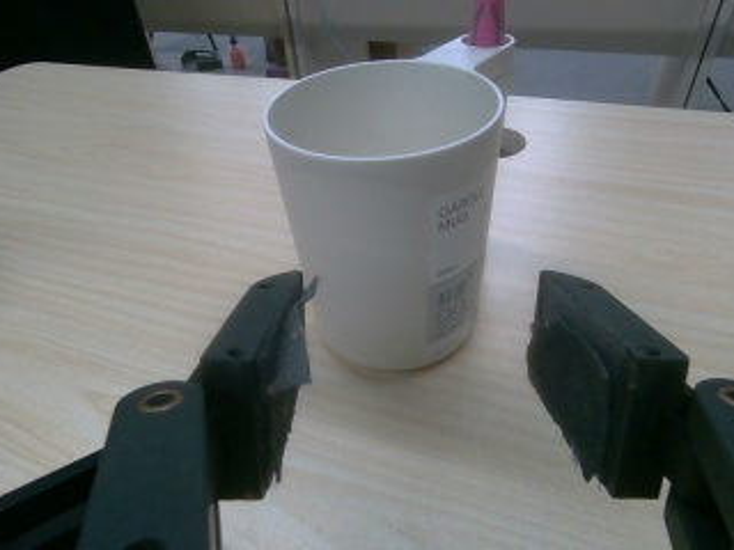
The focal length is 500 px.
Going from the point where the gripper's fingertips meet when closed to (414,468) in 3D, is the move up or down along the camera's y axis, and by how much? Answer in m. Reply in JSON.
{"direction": "down", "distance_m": 0.059}

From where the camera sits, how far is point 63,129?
415 millimetres

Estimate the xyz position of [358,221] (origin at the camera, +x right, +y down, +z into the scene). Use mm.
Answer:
(-2, -16, 146)

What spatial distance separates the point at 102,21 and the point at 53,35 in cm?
14.9

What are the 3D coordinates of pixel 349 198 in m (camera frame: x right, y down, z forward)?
(-0.005, -0.022, 0.140)

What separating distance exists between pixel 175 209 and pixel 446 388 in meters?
0.20

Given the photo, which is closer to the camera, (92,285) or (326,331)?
(326,331)

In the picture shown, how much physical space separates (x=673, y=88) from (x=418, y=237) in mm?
1635

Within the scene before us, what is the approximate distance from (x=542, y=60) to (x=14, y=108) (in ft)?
7.44

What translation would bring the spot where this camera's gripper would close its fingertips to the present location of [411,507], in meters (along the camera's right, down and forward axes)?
(0.004, 0.068, 0.047)

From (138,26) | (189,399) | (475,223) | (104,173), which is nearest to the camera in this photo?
(189,399)

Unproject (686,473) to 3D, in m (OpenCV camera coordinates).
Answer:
(0.044, 0.028, 0.068)

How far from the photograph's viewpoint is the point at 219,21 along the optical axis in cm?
169.4

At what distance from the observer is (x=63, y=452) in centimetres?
18.5

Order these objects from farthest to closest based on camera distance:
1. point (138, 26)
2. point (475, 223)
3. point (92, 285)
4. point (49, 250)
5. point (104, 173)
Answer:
point (138, 26) > point (104, 173) > point (49, 250) > point (92, 285) > point (475, 223)

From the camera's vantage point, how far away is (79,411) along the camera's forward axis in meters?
0.20

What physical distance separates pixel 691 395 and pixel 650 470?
1.5 centimetres

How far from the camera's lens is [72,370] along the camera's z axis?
215mm

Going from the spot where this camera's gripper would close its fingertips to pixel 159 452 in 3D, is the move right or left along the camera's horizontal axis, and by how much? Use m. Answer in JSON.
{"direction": "left", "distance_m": 0.035}

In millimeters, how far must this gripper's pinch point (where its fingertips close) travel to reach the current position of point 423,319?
66

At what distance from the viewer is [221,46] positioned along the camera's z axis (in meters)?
2.58

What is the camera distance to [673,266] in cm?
23.4

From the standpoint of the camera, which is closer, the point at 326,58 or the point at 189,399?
the point at 189,399

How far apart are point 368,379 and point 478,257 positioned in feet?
0.21

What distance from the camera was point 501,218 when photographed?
273 mm

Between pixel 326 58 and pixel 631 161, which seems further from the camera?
pixel 326 58

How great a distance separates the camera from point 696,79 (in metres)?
1.31
